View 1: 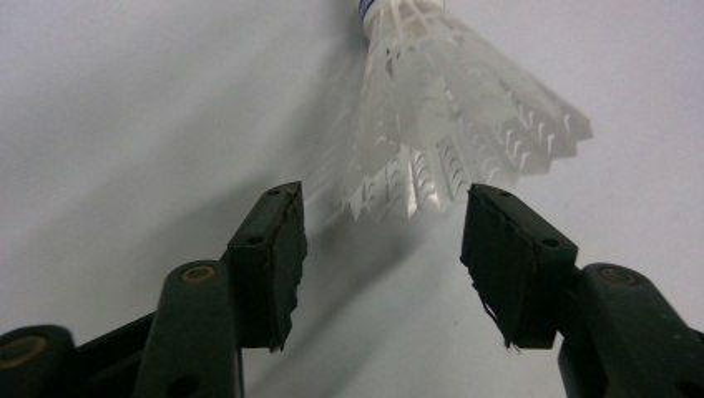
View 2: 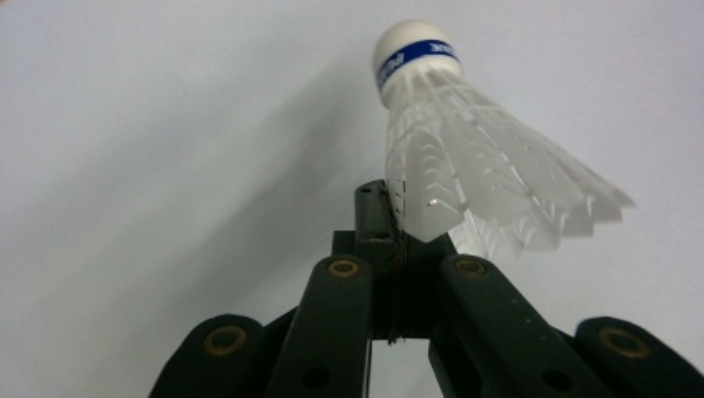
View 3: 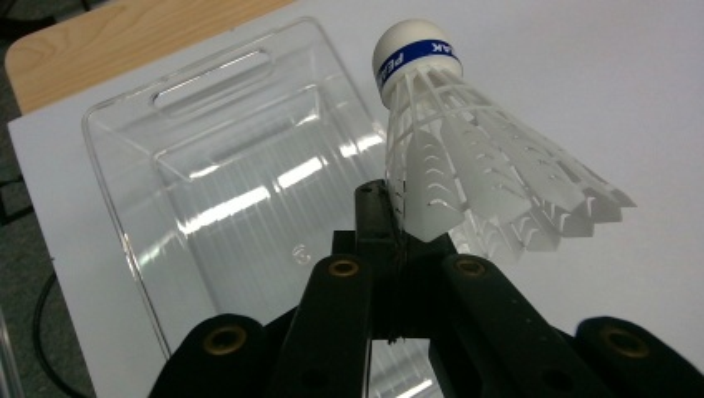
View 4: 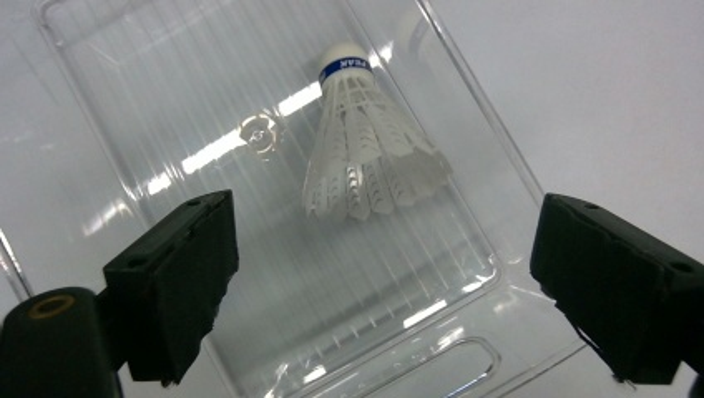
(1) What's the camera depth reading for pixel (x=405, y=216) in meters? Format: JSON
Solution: {"estimate_m": 0.186}
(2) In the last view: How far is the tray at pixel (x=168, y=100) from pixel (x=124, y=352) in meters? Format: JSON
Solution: {"estimate_m": 0.160}
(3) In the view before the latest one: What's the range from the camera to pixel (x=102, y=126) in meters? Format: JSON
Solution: {"estimate_m": 0.289}
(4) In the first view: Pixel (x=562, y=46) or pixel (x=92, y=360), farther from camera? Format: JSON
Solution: {"estimate": "pixel (x=562, y=46)"}
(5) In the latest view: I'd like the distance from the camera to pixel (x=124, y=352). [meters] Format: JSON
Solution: {"estimate_m": 0.066}
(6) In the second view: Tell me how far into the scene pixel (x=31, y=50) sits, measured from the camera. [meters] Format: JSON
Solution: {"estimate_m": 0.161}
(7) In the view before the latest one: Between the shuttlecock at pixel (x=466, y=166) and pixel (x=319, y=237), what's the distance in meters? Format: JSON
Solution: {"estimate_m": 0.200}
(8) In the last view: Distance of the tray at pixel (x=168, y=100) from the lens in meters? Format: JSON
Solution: {"estimate_m": 0.192}
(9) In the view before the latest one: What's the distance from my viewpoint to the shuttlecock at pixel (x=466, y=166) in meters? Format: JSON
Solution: {"estimate_m": 0.085}
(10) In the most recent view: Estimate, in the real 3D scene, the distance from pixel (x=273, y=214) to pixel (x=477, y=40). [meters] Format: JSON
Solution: {"estimate_m": 0.141}
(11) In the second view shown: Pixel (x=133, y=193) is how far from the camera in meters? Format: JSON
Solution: {"estimate_m": 0.157}
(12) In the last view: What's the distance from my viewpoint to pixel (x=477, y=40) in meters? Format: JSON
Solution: {"estimate_m": 0.189}
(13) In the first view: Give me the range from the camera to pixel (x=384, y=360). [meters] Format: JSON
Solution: {"estimate_m": 0.119}
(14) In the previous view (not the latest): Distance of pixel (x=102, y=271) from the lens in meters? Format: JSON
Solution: {"estimate_m": 0.266}
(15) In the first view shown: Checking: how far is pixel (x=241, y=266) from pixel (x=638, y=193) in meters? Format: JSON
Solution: {"estimate_m": 0.146}
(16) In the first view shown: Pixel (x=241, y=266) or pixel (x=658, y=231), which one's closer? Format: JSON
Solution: {"estimate": "pixel (x=241, y=266)"}
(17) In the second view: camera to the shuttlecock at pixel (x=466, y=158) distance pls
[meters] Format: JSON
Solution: {"estimate_m": 0.086}
